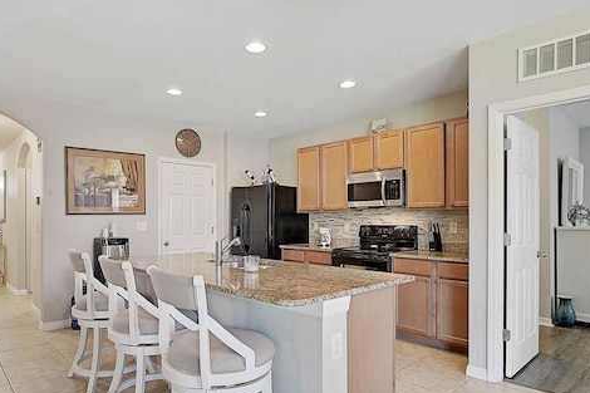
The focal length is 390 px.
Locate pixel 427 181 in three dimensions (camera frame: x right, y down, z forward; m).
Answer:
(1.37, -0.14, 4.12)

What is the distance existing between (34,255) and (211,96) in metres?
2.98

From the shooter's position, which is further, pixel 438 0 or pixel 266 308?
pixel 438 0

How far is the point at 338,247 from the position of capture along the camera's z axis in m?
4.92

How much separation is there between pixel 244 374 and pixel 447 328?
8.27 ft

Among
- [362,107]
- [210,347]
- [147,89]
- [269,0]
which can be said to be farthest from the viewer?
[362,107]

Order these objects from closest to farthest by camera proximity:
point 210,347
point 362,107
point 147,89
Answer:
point 210,347 → point 147,89 → point 362,107

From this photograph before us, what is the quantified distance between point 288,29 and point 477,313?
2.51 meters

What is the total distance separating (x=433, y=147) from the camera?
406cm

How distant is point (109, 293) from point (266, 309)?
3.59 ft

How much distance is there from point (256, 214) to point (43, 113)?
2.79 meters

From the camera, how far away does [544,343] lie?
3805 millimetres

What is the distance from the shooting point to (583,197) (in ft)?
19.1

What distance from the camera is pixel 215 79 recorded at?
3.67m

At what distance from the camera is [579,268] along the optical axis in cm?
455

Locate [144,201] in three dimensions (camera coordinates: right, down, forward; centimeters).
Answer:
(-194, 7, 487)

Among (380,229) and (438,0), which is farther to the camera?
(380,229)

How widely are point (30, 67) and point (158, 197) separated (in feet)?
7.05

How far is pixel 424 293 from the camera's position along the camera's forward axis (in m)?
3.66

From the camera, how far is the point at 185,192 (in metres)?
5.33

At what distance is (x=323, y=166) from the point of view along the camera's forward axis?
5.17m

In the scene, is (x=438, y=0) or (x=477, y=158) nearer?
(x=438, y=0)

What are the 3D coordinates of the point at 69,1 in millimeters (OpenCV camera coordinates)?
(-1340, -1147, 2305)
